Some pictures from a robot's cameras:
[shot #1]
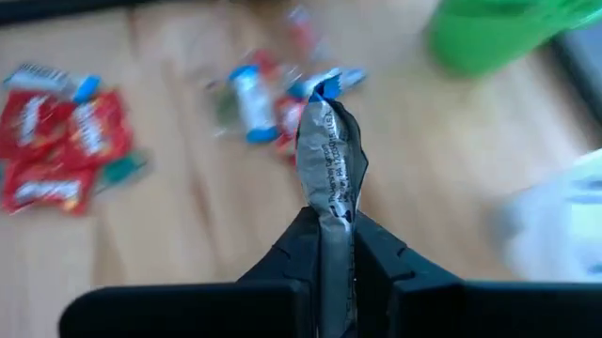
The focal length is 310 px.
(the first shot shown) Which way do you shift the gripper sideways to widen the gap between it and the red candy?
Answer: right
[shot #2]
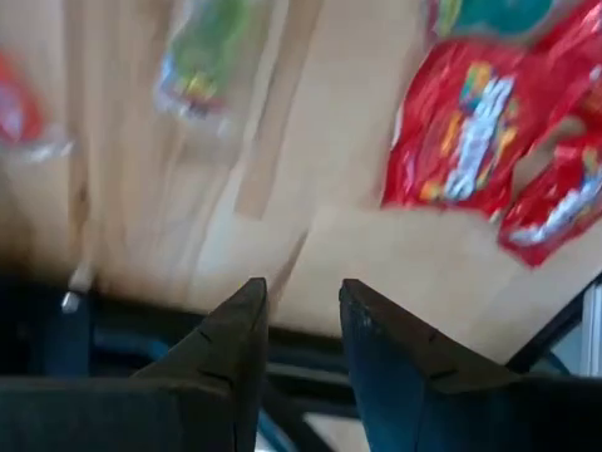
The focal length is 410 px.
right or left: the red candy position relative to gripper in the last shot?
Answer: right
